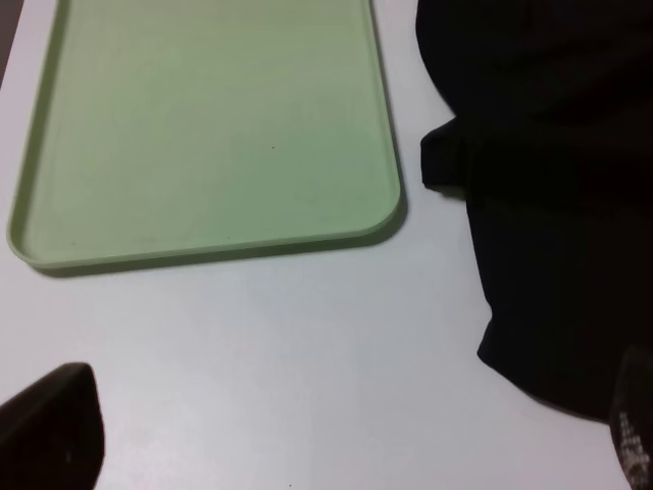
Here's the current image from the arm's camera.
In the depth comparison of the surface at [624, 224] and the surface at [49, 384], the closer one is the surface at [49, 384].
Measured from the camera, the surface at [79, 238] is 42.9 cm away.
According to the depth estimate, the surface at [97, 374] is 38.0 cm from the camera.
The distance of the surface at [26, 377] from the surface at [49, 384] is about 31.8 cm.
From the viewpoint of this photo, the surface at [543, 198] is 40.8 cm away.
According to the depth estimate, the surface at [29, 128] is 47.4 cm from the camera.
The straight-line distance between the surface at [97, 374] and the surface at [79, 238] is 10.1 cm.
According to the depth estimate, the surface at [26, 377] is 38.1 cm from the camera.
